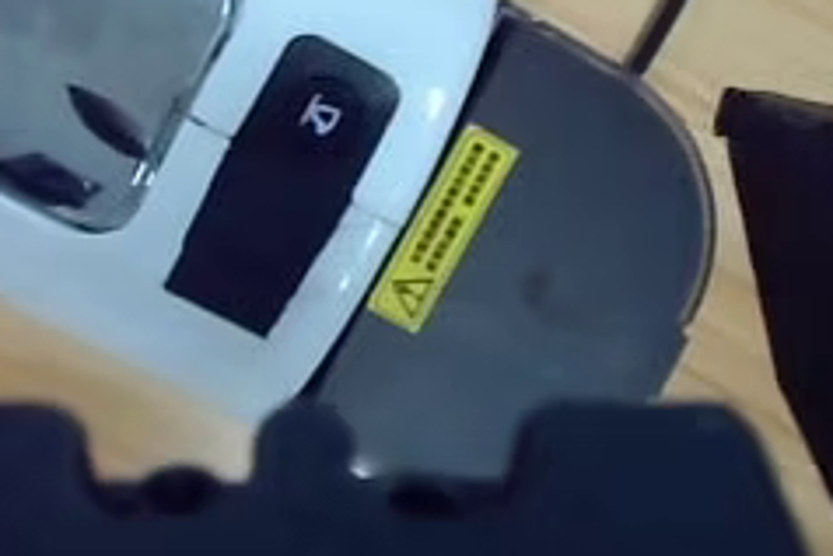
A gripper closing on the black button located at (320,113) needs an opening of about 2.1 cm.
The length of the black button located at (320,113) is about 4.6 cm.
